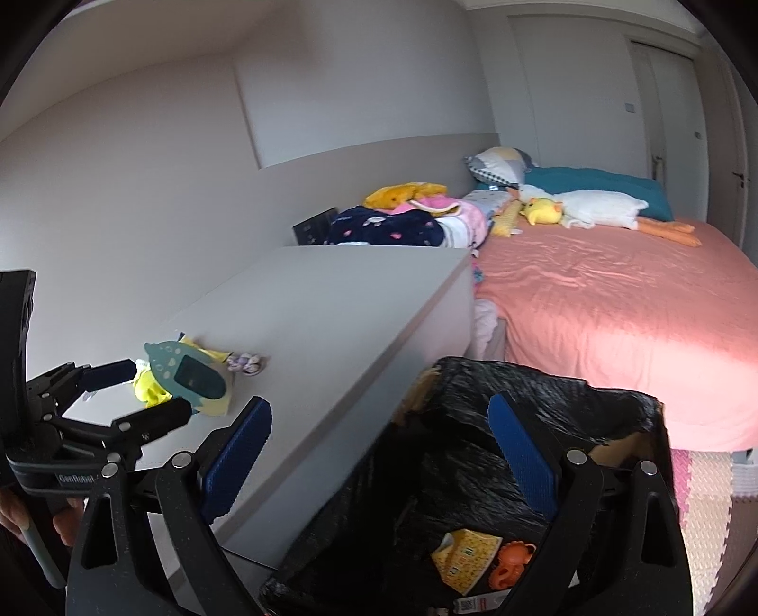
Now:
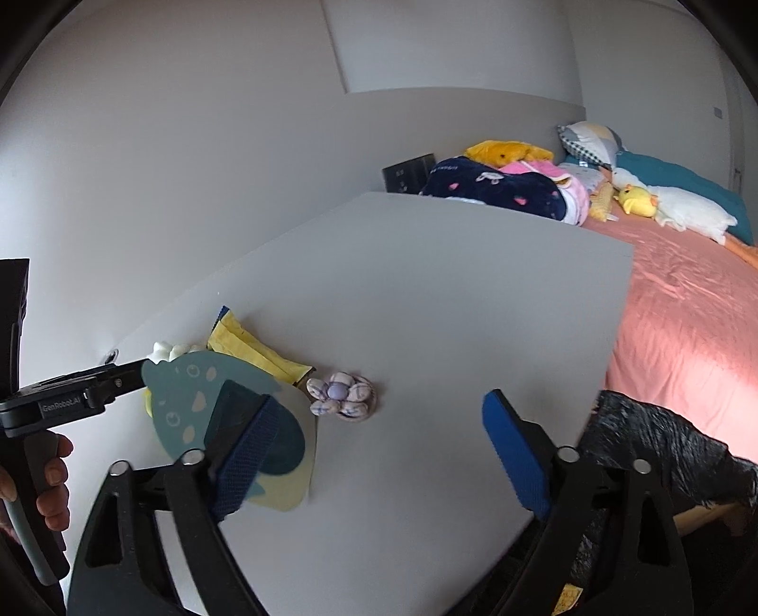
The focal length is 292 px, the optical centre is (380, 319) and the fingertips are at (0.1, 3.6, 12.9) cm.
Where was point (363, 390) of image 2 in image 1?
[255, 358]
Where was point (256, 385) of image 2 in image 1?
[200, 358]
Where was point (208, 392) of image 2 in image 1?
[176, 359]
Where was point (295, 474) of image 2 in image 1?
[221, 399]
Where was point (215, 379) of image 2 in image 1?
[179, 353]
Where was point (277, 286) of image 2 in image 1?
[215, 319]
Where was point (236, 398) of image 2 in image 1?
[190, 363]
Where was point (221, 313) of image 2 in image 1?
[180, 336]
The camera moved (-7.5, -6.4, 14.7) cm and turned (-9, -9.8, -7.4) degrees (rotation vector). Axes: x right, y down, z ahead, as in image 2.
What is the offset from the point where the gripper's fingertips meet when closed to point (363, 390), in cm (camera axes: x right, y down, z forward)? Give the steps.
Match in image 1: (255, 358)
Lens distortion: small
Corrected for the turn = (255, 358) rotated by (9, 9.8, 7.4) degrees = (310, 299)
Disparity in y = 299 - 390 = -91 px
Pixels from centre = 299 - 319 = -20 px
Depth = (focal length * move down - pixels from centre * move ahead) / disparity = (292 * (-6.4) - (-20) * 14.7) / (-91) = (-1868.8 - (-294)) / (-91) = -1574.8 / (-91) = 17.3 cm
Right of the camera = (x - centre x) * depth / focal length = (363 - 380) * 17.3 / 292 = -1.0 cm
Down from the camera = (y - centre y) * depth / focal length = (390 - 319) * 17.3 / 292 = 4.2 cm
From the fingertips = (right, down, depth) - fingertips = (-1.0, 4.2, 17.3) - (0.1, 3.6, 12.9) = (-1.1, 0.6, 4.4) cm
Between the fingers? no
